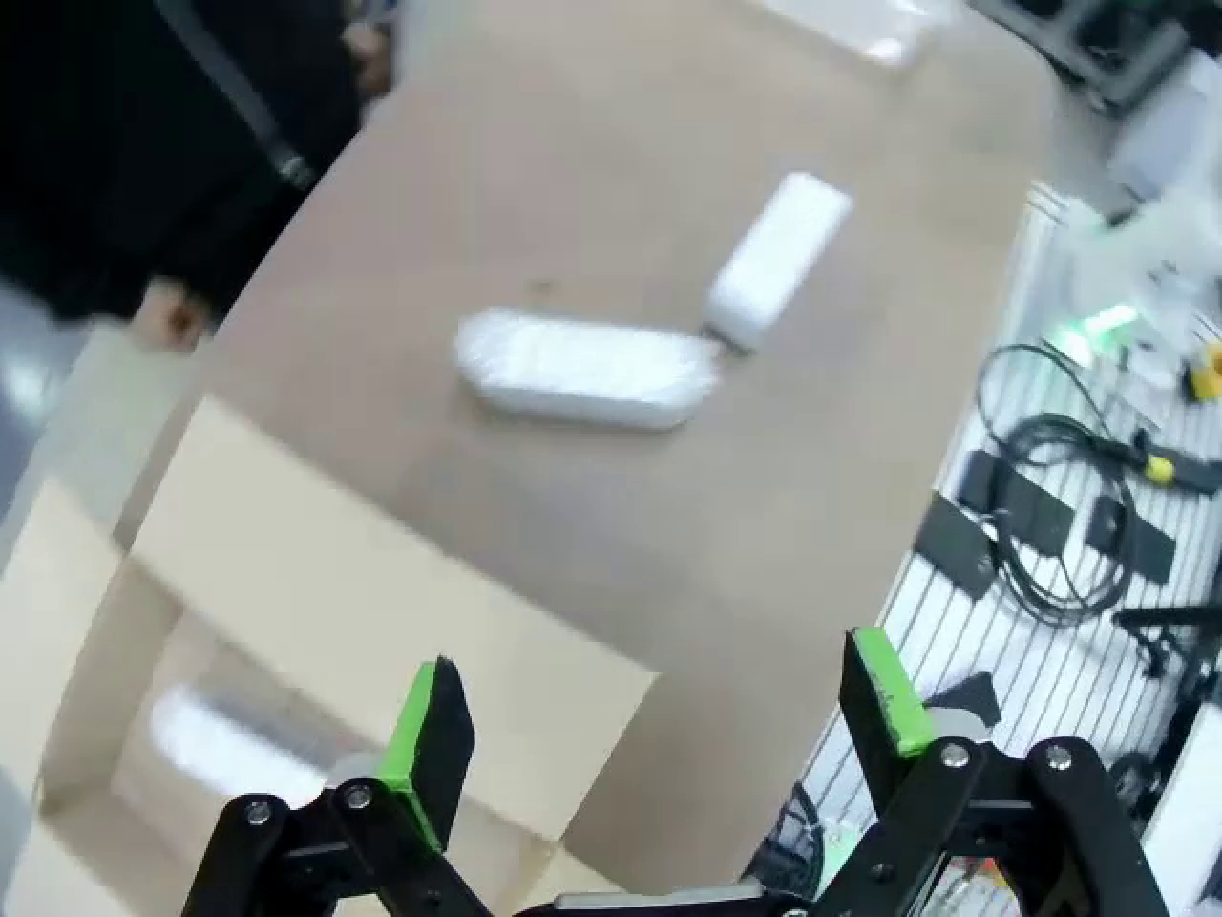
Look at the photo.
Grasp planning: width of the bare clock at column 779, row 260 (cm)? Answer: 5.1 centimetres
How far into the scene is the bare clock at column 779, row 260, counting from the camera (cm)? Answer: 47.2 centimetres
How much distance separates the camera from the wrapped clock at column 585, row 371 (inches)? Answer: 17.7 inches
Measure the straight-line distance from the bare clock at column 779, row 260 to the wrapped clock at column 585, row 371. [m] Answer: 0.164 metres
